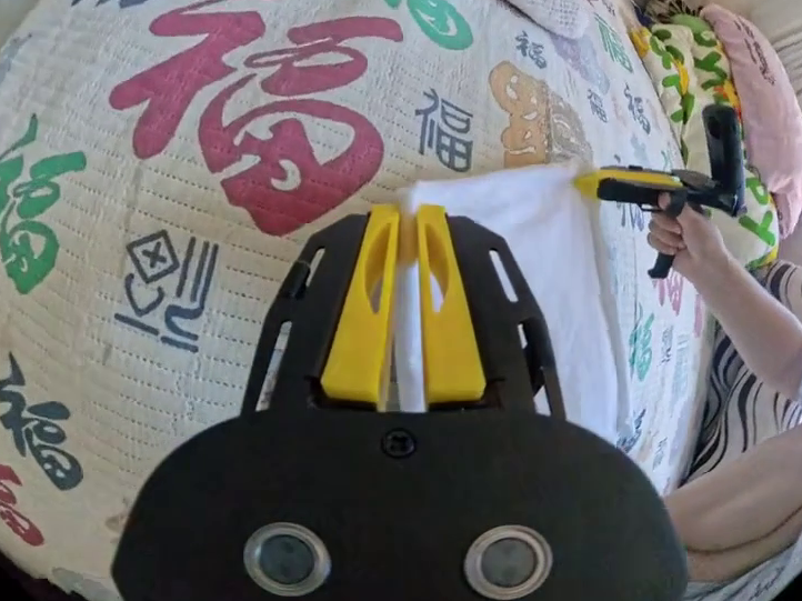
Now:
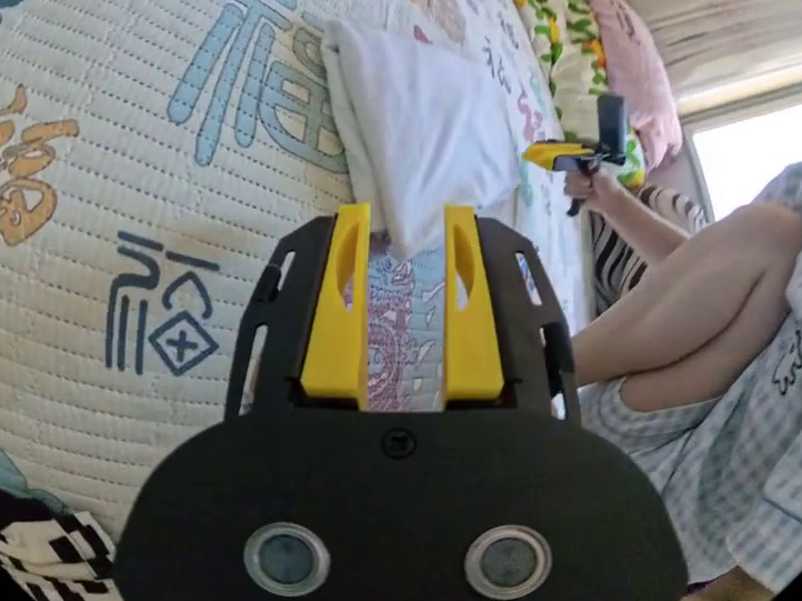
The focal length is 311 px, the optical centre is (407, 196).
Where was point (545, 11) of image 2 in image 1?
[671, 52]
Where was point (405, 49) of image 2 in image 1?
hidden
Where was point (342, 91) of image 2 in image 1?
hidden
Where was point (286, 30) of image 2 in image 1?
hidden
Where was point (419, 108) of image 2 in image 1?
hidden
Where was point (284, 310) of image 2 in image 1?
on the gripper
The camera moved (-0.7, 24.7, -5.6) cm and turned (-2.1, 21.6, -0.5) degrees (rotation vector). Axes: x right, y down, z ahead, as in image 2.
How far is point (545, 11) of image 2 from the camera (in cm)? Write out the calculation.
In image 1: (671, 52)
Lens distortion: too large to triangulate
Depth ~ 108.7 cm
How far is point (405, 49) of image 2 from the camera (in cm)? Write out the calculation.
In image 1: hidden, so can't triangulate
Depth ~ 26.5 cm
